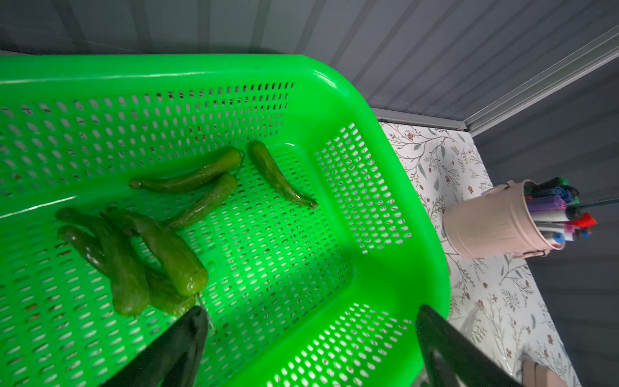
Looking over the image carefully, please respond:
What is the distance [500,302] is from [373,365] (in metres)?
0.364

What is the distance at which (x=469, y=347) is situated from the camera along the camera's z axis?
0.068m

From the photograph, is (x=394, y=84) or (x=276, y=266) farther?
(x=394, y=84)

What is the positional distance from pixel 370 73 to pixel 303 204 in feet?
0.777

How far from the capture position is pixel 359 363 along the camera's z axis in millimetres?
172

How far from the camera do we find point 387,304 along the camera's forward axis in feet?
0.717

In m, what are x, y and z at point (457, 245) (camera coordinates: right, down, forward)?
(0.250, 0.082, 0.363)

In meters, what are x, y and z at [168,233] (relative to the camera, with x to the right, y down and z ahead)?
(-0.112, 0.030, 0.173)

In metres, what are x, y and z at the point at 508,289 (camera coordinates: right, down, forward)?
(0.371, 0.168, 0.402)

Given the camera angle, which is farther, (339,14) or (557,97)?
(557,97)

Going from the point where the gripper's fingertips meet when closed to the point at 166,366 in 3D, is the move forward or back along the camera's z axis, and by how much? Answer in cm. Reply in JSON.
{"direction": "back", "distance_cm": 2.5}

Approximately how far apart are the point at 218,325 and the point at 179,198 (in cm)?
11.7

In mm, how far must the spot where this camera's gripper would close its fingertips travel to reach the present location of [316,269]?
158

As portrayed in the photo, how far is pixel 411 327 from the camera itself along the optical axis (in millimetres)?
185

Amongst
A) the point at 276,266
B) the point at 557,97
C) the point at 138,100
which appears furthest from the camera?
the point at 557,97

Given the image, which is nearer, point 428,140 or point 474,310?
point 474,310

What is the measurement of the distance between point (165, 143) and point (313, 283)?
19.7cm

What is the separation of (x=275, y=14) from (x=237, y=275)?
26.0cm

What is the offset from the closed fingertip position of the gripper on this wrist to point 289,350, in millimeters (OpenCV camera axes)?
(-18, 88, 109)

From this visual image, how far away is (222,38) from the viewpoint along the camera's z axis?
0.796 ft

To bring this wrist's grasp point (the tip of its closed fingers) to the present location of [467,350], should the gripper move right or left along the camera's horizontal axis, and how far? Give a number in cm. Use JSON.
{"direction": "right", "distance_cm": 4.9}

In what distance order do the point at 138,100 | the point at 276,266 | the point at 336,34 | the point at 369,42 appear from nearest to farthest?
1. the point at 138,100
2. the point at 276,266
3. the point at 336,34
4. the point at 369,42

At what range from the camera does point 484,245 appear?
33.3 centimetres

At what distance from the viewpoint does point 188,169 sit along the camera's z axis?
0.731ft

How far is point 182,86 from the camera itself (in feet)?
0.525

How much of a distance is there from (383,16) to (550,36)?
32.7 cm

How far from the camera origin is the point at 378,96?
0.405 m
